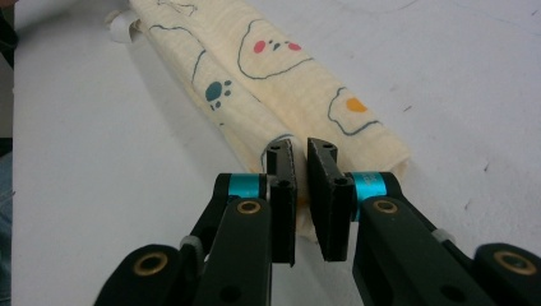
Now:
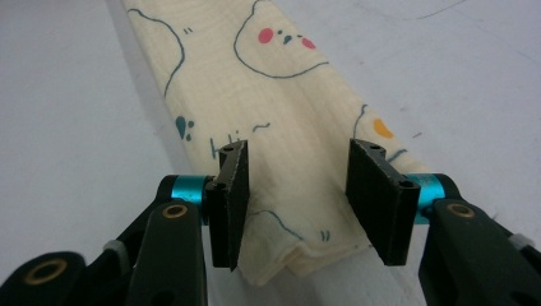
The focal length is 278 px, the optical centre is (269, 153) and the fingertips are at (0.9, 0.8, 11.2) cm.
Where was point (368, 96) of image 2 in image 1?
[358, 83]
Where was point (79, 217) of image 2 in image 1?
[134, 222]
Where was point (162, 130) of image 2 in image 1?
[190, 142]
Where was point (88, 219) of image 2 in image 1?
[141, 223]
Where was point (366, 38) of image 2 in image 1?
[354, 35]
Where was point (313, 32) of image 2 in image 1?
[307, 38]
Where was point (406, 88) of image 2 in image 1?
[394, 71]
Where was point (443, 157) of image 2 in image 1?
[433, 123]
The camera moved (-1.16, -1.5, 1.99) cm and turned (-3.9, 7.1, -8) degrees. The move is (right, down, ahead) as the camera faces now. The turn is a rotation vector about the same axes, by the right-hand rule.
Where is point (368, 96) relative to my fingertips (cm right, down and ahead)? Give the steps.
Same point in image 1: (358, 83)
Lens distortion: small
Corrected for the turn = (358, 83) rotated by (3.9, -7.1, 8) degrees = (333, 76)
Shift in x = 333 - 368 = -35 px
Pixels from centre = 333 - 269 = 64 px
Depth = (focal length × move right - pixels from centre × move ahead) / shift = (278 × (-1.16) - 64 × 1.99) / (-35) = (-322.48 - 127.36) / (-35) = -449.84 / (-35) = 12.9 cm
Right of the camera = (x - centre x) × depth / focal length = (368 - 269) × 12.9 / 278 = 4.6 cm
Down from the camera = (y - centre y) × depth / focal length = (96 - 153) × 12.9 / 278 = -2.6 cm
Offset = (right, down, depth) - fingertips = (4.6, -2.6, 12.9) - (0.9, 0.8, 11.2) = (3.7, -3.4, 1.7) cm
Would the fingertips close on that exact spot? no
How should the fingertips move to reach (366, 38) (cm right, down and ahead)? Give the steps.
Same point in image 1: (354, 35)
Lens distortion: small
Corrected for the turn = (354, 35) rotated by (3.9, -7.1, 8) degrees = (336, 27)
Shift in x = 336 - 366 = -30 px
Pixels from centre = 336 - 269 = 67 px
Depth = (focal length × move right - pixels from centre × move ahead) / shift = (278 × (-1.16) - 67 × 1.99) / (-30) = (-322.48 - 133.33) / (-30) = -455.81 / (-30) = 15.2 cm
Right of the camera = (x - centre x) × depth / focal length = (366 - 269) × 15.2 / 278 = 5.3 cm
Down from the camera = (y - centre y) × depth / focal length = (38 - 153) × 15.2 / 278 = -6.3 cm
Offset = (right, down, depth) - fingertips = (5.3, -6.3, 15.2) - (0.9, 0.8, 11.2) = (4.4, -7.1, 4.0) cm
Would the fingertips close on that exact spot? no
